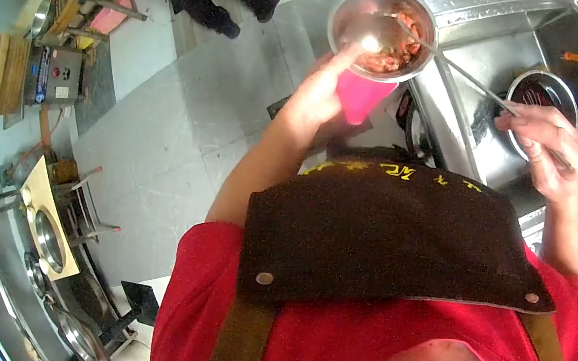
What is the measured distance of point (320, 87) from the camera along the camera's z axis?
358 mm

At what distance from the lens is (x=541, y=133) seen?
162mm

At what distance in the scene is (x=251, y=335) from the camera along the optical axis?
153 millimetres

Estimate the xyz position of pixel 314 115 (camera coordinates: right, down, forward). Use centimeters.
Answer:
(3.3, -8.9, 37.5)

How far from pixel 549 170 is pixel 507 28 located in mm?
693

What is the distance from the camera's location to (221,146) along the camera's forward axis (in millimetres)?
1443

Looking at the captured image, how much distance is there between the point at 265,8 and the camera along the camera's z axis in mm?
1234

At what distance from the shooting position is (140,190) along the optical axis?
5.251 feet

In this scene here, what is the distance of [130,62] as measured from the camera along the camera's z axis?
58.20 inches

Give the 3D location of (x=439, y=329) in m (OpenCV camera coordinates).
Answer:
(0.087, 0.093, 0.137)

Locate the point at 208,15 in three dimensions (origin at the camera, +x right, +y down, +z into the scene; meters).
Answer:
(-0.489, -0.873, 1.299)

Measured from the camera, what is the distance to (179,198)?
1.577 meters

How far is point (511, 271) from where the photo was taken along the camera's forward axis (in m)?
0.157
